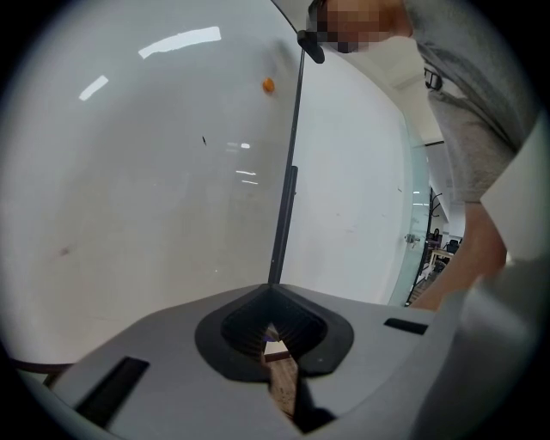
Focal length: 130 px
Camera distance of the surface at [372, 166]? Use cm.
roughly 74.2 centimeters

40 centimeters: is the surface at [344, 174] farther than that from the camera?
yep

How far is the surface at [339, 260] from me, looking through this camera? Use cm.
roughly 71.6 centimeters

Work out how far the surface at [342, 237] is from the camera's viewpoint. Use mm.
roughly 704 millimeters

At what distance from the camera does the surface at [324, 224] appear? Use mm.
roughly 655 millimeters

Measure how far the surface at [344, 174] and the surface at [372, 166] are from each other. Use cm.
roughly 31.9 centimeters

